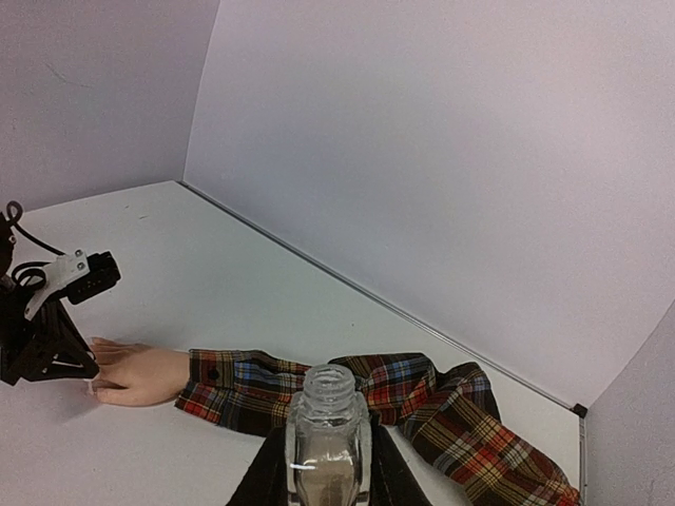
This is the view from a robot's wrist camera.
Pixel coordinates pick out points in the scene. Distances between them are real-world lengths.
(1) Give me the direct distance from the spot at (373,372) to the spot at (537,180).
Solution: Approximately 407 mm
(2) Which one is less deep in the scene, the spot at (537,180) or the spot at (373,372)?
Solution: The spot at (373,372)
(3) how far the spot at (618,131) from the spot at (52,392)
Solution: Approximately 870 mm
(4) checking depth order, the spot at (418,345) or the spot at (103,435) nearer the camera?
Solution: The spot at (103,435)
(5) Compare the depth of the spot at (238,209) and the spot at (52,392). Which is farther?
Solution: The spot at (238,209)
(6) Judging from the image, how far is the spot at (103,435) from the spot at (238,209)?
Solution: Approximately 668 mm
